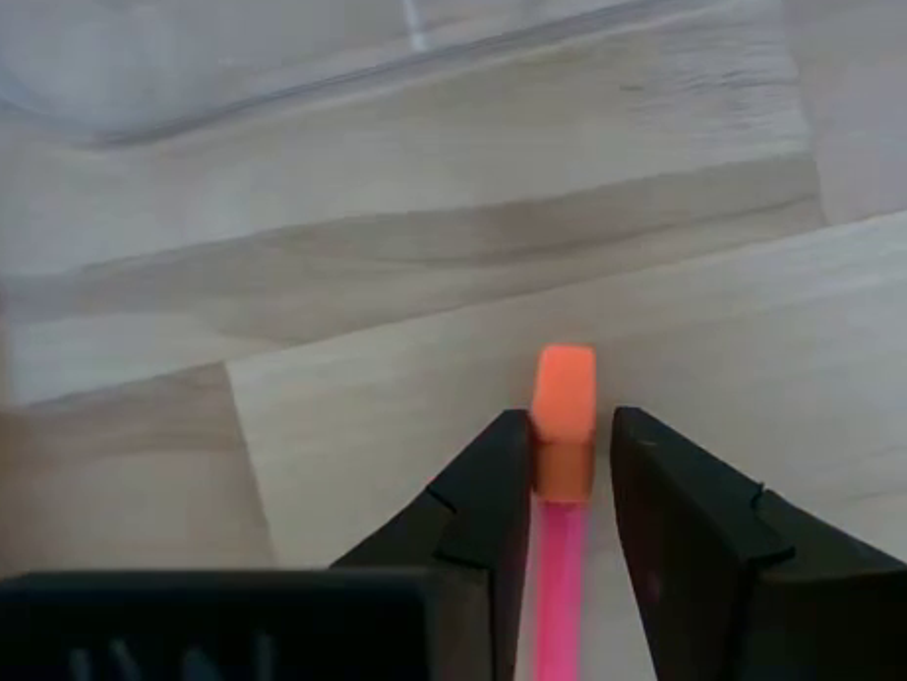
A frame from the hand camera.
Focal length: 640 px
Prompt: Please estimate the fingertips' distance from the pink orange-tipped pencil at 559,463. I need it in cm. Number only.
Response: 0.8

